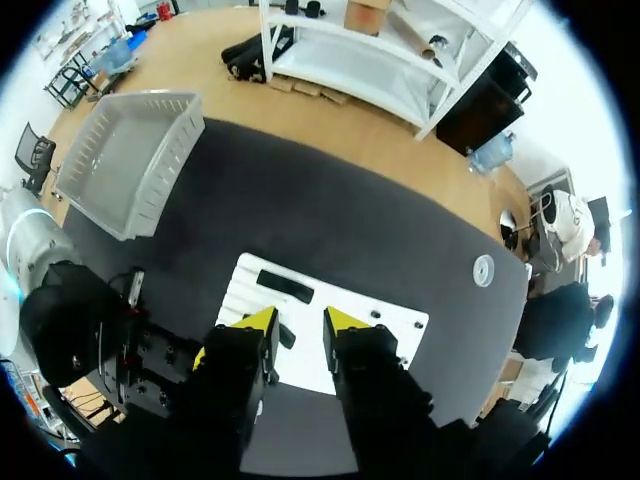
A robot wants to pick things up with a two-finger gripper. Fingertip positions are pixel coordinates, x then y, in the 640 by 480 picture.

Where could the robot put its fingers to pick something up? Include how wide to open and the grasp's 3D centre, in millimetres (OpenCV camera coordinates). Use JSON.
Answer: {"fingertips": [[279, 299], [291, 269]], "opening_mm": 41, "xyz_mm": [-28, 65, 259]}

